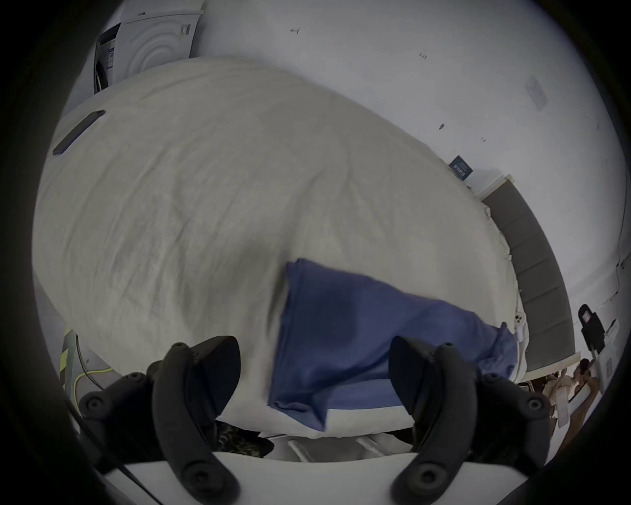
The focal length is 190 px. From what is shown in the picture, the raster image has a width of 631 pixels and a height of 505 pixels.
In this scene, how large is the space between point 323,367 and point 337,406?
0.052m

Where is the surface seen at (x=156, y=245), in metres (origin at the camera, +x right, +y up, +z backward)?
(-0.157, 0.007, -0.139)

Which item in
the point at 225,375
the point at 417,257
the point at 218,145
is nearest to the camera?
the point at 225,375

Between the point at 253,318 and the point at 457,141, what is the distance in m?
1.348

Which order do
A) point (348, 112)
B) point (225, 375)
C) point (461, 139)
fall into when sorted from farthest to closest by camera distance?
1. point (461, 139)
2. point (348, 112)
3. point (225, 375)

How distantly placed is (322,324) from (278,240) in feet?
0.324

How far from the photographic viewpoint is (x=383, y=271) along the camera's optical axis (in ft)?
0.798

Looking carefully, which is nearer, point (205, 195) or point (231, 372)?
point (231, 372)

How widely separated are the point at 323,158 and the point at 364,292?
0.774ft

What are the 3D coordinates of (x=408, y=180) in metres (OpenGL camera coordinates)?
(0.237, 0.187, -0.420)

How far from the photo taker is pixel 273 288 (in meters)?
0.174

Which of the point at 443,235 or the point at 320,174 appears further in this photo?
the point at 443,235

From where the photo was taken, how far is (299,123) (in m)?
0.335

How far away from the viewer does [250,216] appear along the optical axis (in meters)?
0.198

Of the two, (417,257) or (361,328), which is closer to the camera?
(361,328)

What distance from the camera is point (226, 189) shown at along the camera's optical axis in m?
0.200

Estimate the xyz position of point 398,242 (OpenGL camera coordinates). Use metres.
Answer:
(0.135, 0.017, -0.286)

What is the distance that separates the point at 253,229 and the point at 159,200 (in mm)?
121

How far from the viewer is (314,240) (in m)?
0.218

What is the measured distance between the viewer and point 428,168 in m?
0.586

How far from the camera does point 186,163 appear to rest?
191mm

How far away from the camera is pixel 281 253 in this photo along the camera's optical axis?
193 millimetres

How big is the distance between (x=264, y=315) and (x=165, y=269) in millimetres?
104
